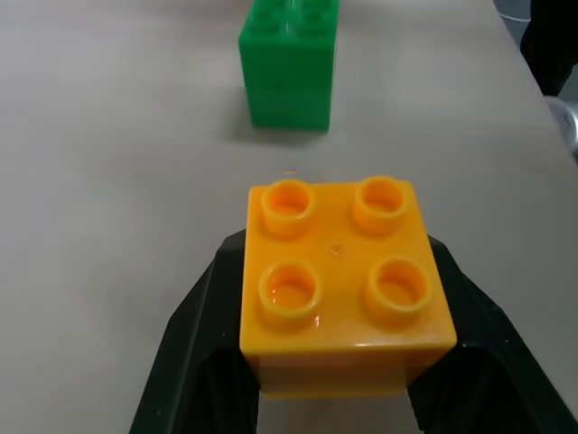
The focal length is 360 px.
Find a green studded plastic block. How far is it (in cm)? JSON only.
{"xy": [287, 35], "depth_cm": 11.7}
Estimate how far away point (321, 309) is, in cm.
6.0
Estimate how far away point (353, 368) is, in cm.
6.3
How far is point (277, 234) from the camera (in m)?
0.07
